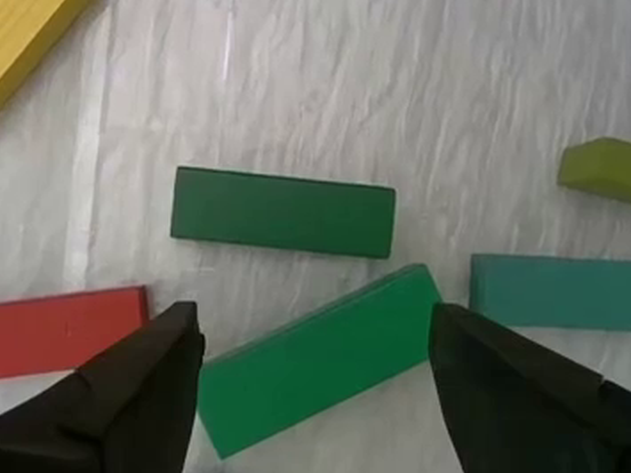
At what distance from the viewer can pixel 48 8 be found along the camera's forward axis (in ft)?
0.604

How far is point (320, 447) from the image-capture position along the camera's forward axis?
209 millimetres

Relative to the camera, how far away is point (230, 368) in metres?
0.190

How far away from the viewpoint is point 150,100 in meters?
0.203

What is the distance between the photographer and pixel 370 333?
195mm

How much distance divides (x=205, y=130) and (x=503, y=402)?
0.153m

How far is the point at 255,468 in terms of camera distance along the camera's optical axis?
8.08 inches

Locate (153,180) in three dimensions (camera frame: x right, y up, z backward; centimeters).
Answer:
(-5.9, 2.0, -20.3)

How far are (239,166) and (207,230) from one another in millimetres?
30

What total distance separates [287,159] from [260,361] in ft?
0.238

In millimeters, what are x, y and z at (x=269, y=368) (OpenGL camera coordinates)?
(-16, -44, -191)

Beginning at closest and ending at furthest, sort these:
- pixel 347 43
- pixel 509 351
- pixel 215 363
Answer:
pixel 509 351, pixel 215 363, pixel 347 43

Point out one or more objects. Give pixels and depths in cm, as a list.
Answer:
- dark green bar (281, 210): 19.4 cm
- teal bar (580, 294): 20.6 cm
- red bar (32, 335): 18.1 cm
- bright green bar (317, 360): 19.3 cm

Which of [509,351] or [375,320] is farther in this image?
[375,320]

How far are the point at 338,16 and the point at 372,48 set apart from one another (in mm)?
17

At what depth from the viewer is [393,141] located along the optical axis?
215 mm

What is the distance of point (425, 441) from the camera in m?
0.214
